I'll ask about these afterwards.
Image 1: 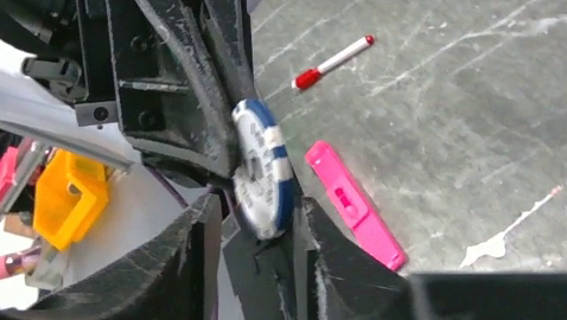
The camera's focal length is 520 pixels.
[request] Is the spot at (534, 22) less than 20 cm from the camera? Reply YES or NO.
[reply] NO
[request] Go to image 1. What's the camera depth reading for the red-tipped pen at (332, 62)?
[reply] 55.9 cm
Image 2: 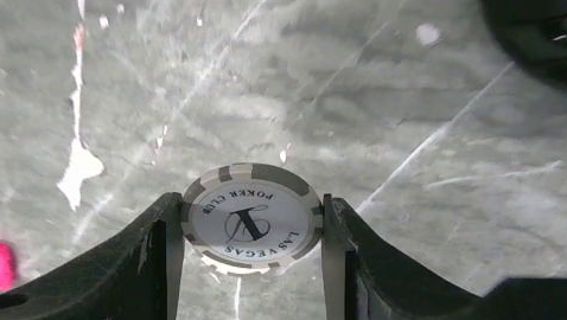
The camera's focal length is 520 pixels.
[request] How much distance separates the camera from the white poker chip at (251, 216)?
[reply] 14.3 cm
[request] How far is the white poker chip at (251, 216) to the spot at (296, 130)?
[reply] 5.6 cm
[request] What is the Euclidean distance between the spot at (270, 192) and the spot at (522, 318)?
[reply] 10.3 cm
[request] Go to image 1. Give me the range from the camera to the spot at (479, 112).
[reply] 41.2 cm
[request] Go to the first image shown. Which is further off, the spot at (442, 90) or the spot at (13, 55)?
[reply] The spot at (442, 90)
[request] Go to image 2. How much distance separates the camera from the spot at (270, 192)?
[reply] 14.0 cm
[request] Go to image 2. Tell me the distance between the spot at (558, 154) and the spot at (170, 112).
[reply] 14.0 cm
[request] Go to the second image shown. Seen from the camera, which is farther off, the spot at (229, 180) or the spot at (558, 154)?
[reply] The spot at (558, 154)
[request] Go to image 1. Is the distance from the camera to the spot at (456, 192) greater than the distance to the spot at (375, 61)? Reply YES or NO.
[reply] NO
